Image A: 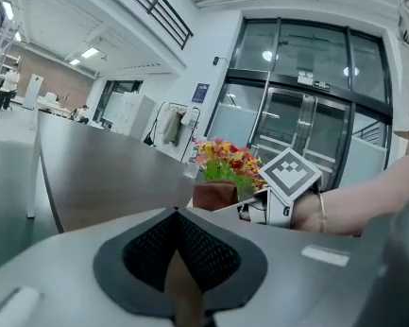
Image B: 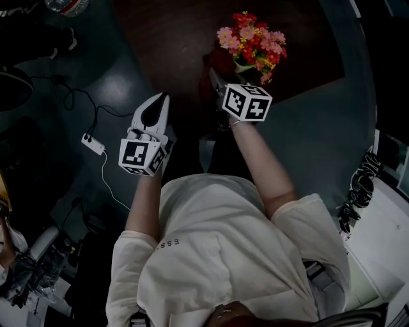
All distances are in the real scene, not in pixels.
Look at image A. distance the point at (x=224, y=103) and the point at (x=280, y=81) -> 1.26m
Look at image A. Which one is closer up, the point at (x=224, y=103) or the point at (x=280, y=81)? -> the point at (x=280, y=81)
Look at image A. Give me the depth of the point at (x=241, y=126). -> 2.86m
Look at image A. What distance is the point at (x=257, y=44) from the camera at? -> 2.73m
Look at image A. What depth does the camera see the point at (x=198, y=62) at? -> 2.85m
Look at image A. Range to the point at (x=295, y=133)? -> 2.44m
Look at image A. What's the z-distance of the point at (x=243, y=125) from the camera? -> 2.84m
